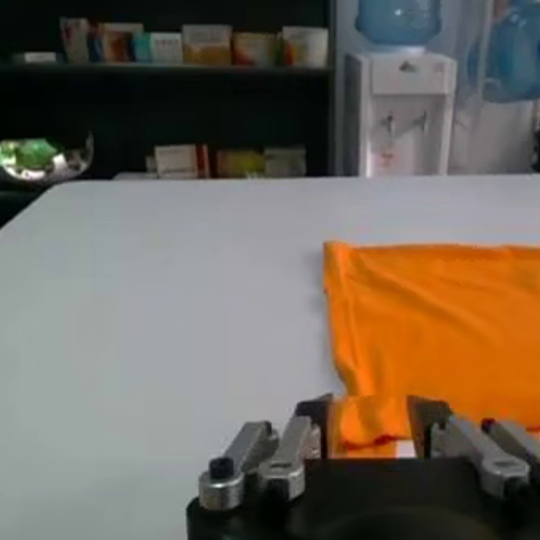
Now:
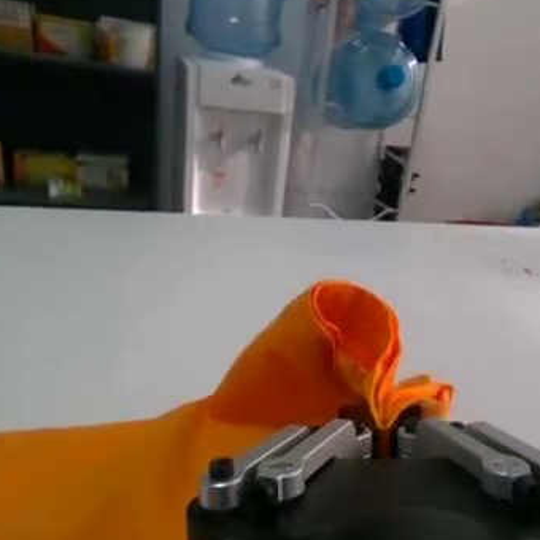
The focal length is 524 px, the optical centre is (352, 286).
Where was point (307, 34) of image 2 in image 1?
[465, 15]
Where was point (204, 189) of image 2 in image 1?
[375, 170]
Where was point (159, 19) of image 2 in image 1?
[332, 23]
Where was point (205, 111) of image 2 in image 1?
[377, 100]
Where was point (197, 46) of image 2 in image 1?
[366, 42]
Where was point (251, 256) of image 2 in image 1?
[473, 203]
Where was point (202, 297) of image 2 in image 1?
[449, 230]
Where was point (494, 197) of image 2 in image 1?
out of view
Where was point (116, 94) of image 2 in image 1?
[295, 94]
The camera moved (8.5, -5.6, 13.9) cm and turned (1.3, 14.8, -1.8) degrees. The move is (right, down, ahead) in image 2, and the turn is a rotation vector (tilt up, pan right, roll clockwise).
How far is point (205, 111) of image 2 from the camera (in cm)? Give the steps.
Same point in image 1: (377, 100)
Lens distortion: small
Without the rotation = (377, 100) rotated by (-1.3, -14.8, 1.8) degrees = (246, 109)
Disparity in x = 246 - 205 = 41 px
Pixels from centre = 246 - 352 = -106 px
Depth = (focal length * move right - pixels from centre * move ahead) / disparity = (524 * 8.5 - (-106) * 13.9) / 41 = (4454 - (-1473.4)) / 41 = 5927.4 / 41 = 144.6 cm
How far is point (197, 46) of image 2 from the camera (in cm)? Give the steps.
Same point in image 1: (366, 42)
Lens distortion: small
Without the rotation = (366, 42) rotated by (-1.3, -14.8, 1.8) degrees = (237, 49)
Disparity in x = 237 - 197 = 40 px
Pixels from centre = 237 - 352 = -115 px
Depth = (focal length * move right - pixels from centre * move ahead) / disparity = (524 * 8.5 - (-115) * 13.9) / 40 = (4454 - (-1598.5)) / 40 = 6052.5 / 40 = 151.3 cm
